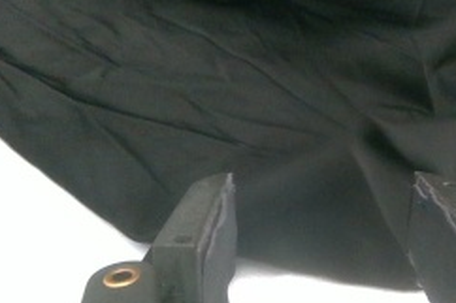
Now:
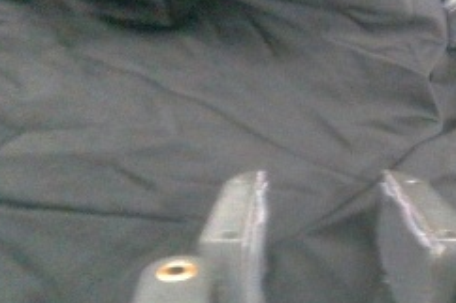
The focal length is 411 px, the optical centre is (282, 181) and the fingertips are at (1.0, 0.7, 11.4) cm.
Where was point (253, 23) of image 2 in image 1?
[292, 12]
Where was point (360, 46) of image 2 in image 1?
[374, 36]
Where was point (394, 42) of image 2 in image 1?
[402, 36]
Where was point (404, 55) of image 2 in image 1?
[408, 46]
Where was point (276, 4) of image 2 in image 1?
[311, 3]
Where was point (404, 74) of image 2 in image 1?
[406, 60]
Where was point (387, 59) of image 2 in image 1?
[394, 47]
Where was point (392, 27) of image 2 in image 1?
[403, 24]
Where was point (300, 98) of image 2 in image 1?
[321, 69]
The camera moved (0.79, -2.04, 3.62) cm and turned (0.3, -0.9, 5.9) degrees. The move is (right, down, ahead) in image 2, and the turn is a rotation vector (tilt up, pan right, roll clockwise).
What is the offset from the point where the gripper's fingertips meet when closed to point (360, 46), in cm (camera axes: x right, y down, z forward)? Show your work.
In image 1: (374, 36)
Lens distortion: small
Without the rotation = (374, 36) rotated by (-0.3, 0.9, -5.9) degrees = (365, 29)
Parallax in y = 29 - 46 = -17 px
Pixels from centre = 29 - 181 = -152 px
Depth = (focal length * move down - pixels from centre * move ahead) / parallax = (411 * (-2.04) - (-152) * 3.62) / (-17) = (-838.44 - (-550.24)) / (-17) = -288.2 / (-17) = 17.0 cm
Right of the camera = (x - centre x) * depth / focal length = (360 - 282) * 17.0 / 411 = 3.2 cm
Down from the camera = (y - centre y) * depth / focal length = (46 - 181) * 17.0 / 411 = -5.6 cm
Offset = (right, down, depth) - fingertips = (3.2, -5.6, 17.0) - (1.0, 0.7, 11.4) = (2.2, -6.3, 5.6) cm
Would closing now pinch that exact spot? no
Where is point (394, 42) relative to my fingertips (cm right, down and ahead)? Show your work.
In image 1: (402, 36)
Lens distortion: small
Without the rotation = (402, 36) rotated by (-0.3, 0.9, -5.9) degrees = (393, 26)
Parallax in y = 26 - 42 = -16 px
Pixels from centre = 26 - 181 = -155 px
Depth = (focal length * move down - pixels from centre * move ahead) / parallax = (411 * (-2.04) - (-155) * 3.62) / (-16) = (-838.44 - (-561.1)) / (-16) = -277.34 / (-16) = 17.3 cm
Right of the camera = (x - centre x) * depth / focal length = (394 - 282) * 17.3 / 411 = 4.7 cm
Down from the camera = (y - centre y) * depth / focal length = (42 - 181) * 17.3 / 411 = -5.9 cm
Offset = (right, down, depth) - fingertips = (4.7, -5.9, 17.3) - (1.0, 0.7, 11.4) = (3.7, -6.6, 5.9) cm
Would closing now pinch that exact spot? no
